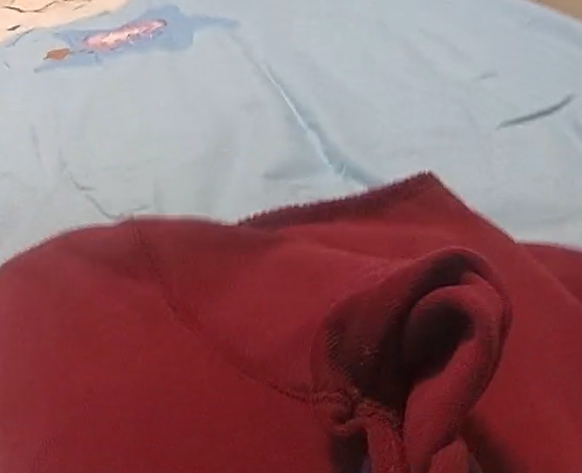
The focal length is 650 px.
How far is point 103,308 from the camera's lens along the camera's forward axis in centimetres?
24.1

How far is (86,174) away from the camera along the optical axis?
0.454 metres

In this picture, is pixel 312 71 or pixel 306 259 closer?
pixel 306 259

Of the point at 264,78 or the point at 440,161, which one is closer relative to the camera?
the point at 440,161

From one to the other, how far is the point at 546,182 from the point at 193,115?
289mm

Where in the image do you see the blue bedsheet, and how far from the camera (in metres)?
[54, 130], 0.535 metres

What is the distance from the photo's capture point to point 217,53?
693mm

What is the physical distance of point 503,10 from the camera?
774 mm

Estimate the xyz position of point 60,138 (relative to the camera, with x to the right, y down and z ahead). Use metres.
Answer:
(-0.192, -0.083, 0.517)

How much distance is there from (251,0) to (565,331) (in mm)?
819

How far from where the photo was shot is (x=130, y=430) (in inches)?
7.56

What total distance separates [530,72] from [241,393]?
50.2 cm

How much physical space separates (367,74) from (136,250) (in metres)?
0.398

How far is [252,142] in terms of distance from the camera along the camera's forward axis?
1.572 feet

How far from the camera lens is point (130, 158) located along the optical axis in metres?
0.472

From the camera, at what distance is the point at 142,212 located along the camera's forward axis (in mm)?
400

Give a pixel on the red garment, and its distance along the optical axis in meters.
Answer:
[160, 373], 0.212 meters

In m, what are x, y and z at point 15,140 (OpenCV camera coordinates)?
(-0.239, -0.085, 0.525)
